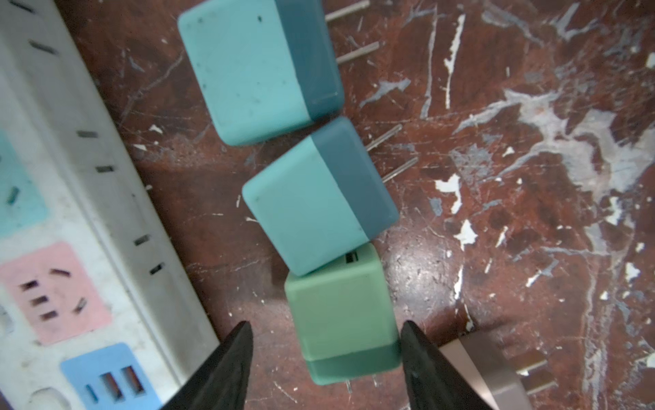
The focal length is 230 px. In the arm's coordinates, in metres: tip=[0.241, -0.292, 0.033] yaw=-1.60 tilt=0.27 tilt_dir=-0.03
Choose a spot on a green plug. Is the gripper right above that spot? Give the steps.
Green plug: at (340, 312)
Going straight down, the gripper lands at: (326, 333)
Offset right in the image ≈ 0.006 m
Offset up in the image ≈ 0.010 m
Image right, in the arm's axes = (cos(yaw), sin(yaw)) = (cos(-1.60), sin(-1.60)) = (-0.029, -1.000)
Image up, in the arm's axes = (-sin(yaw), cos(yaw)) = (1.000, -0.029)
Move = offset right × image right + offset up × image up = 0.006 × (-0.029, -1.000) + 0.010 × (1.000, -0.029) = (0.010, -0.006) m
Goal = tip + move = (0.241, -0.292) + (0.010, -0.006) = (0.251, -0.298) m
Length of the move = √(0.010² + (-0.006)²) = 0.012 m
Lined up (within 0.02 m)? 0.012 < 0.02, so yes
